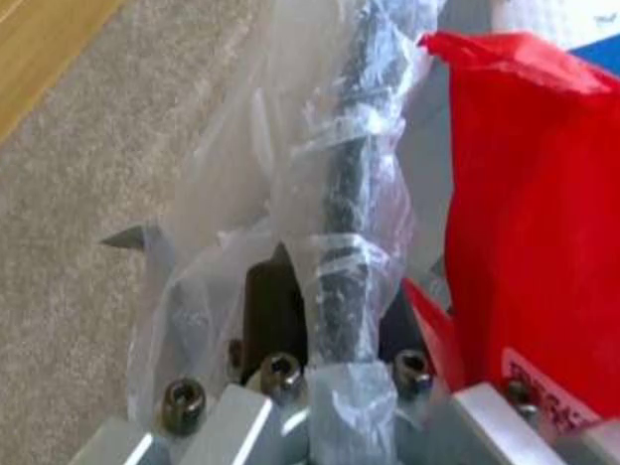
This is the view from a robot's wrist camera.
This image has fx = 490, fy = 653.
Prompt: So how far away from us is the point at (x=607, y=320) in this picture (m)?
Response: Roughly 0.101m.

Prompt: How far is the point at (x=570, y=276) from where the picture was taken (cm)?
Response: Roughly 10.4cm.

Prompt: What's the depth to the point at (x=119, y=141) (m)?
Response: Roughly 0.435m.

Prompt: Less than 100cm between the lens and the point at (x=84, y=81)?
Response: Yes.

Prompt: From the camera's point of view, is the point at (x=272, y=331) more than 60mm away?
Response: Yes.

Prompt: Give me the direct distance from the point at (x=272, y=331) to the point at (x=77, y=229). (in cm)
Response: Roughly 33.8cm.

